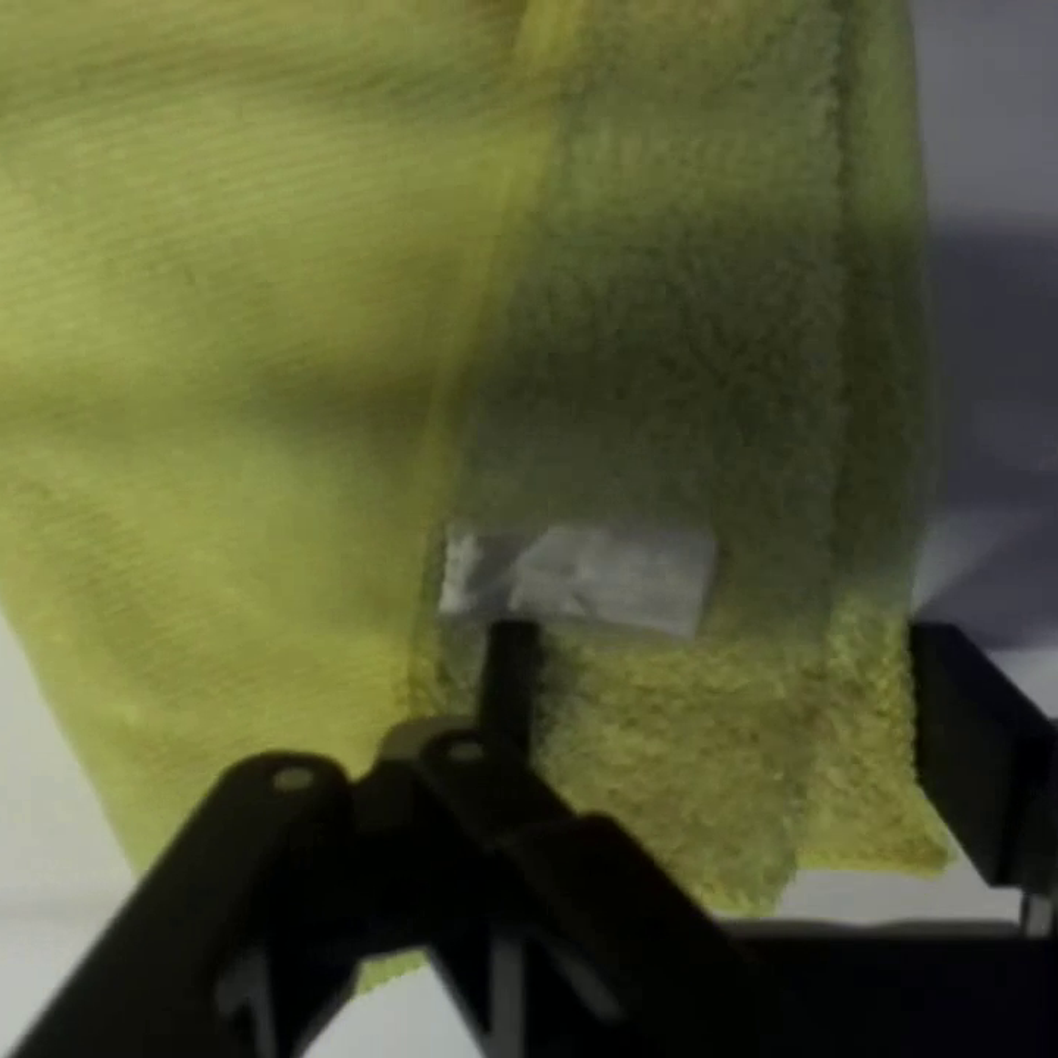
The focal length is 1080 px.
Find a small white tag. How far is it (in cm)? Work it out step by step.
Pixel: (613, 575)
Opposite edges: (442, 563), (710, 585)
Size in the image = sqrt((710 - 442)^2 + (585 - 563)^2) = 269 px
Real size ≈ 3.8 cm
Depth = focal length * real size / size in the image = 1080 * 3.8 / 269 = 15.3 cm
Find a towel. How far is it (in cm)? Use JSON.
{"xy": [253, 240], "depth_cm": 14.1}
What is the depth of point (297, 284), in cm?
14.3
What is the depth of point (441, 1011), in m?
0.200
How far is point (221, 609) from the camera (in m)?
0.159
